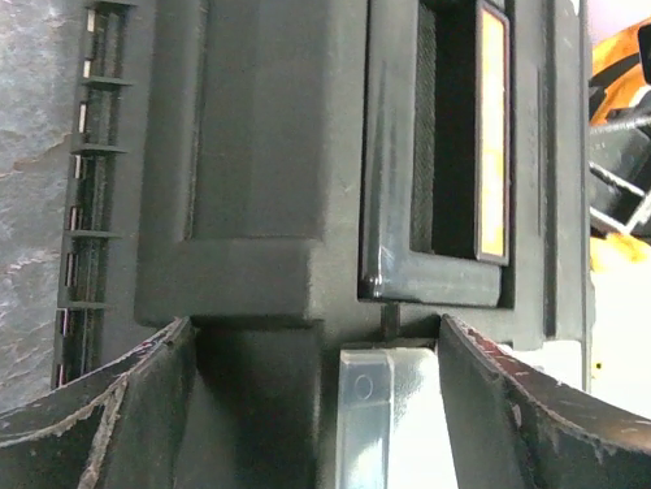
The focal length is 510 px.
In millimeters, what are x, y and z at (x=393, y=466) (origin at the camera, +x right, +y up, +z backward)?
(19, -61, -137)

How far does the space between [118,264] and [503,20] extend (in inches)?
6.51

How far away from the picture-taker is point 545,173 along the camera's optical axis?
205mm

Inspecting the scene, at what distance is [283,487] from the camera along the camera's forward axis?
0.129 metres

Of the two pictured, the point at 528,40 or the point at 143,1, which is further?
the point at 528,40

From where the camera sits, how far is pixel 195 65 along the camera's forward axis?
0.164 metres

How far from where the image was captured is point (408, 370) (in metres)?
0.144

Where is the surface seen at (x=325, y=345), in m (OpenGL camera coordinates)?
(0.000, -0.025, -0.128)

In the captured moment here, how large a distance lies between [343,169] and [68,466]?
0.093 meters

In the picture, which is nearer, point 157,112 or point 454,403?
point 454,403

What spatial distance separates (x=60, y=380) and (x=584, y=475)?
0.567 feet

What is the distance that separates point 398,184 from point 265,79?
0.048 meters

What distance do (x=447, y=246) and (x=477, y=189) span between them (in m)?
0.022

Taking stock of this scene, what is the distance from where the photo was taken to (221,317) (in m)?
0.143

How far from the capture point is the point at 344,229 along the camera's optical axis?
13.5cm

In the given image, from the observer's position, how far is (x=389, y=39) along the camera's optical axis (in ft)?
0.497

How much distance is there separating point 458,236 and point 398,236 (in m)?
0.039

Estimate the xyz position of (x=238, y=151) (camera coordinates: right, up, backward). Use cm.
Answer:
(-2.5, 2.7, -15.0)

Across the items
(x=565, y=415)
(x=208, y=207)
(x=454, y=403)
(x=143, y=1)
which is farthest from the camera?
(x=143, y=1)

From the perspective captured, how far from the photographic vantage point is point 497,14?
7.35 inches

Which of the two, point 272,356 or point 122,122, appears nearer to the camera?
point 272,356

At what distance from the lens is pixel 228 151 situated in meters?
0.153

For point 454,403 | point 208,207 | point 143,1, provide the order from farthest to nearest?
1. point 143,1
2. point 208,207
3. point 454,403
